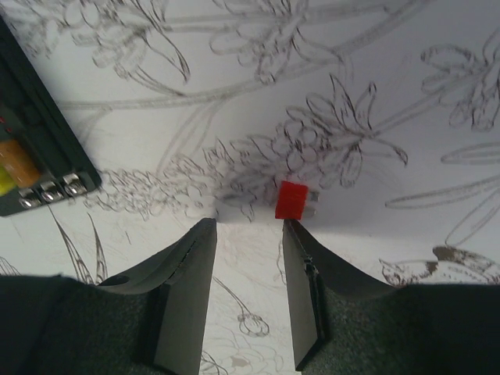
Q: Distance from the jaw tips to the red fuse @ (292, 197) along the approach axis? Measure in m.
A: About 0.007 m, forward only.
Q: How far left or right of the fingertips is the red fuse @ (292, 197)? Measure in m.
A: It's 0.024 m to the right.
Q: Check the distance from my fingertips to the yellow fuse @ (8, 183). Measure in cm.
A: Estimated at 10.3 cm.
